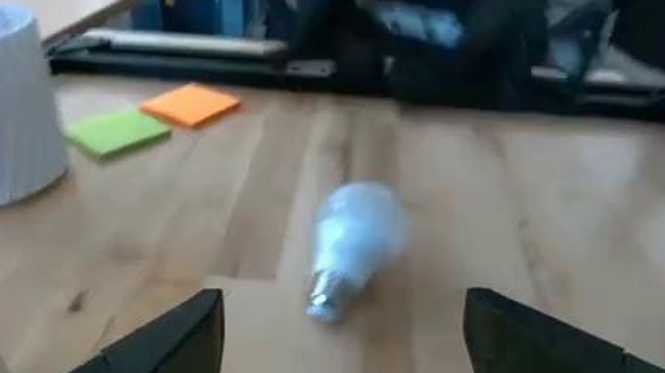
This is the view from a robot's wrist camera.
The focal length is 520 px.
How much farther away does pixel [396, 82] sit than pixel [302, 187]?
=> Roughly 16.8 cm.
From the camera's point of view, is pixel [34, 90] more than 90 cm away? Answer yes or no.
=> No.
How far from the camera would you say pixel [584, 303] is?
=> Roughly 33.4 cm.
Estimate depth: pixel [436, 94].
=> Roughly 60.1 cm.
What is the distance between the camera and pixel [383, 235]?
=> Roughly 30.4 cm.
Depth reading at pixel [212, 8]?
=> Roughly 228.3 cm.
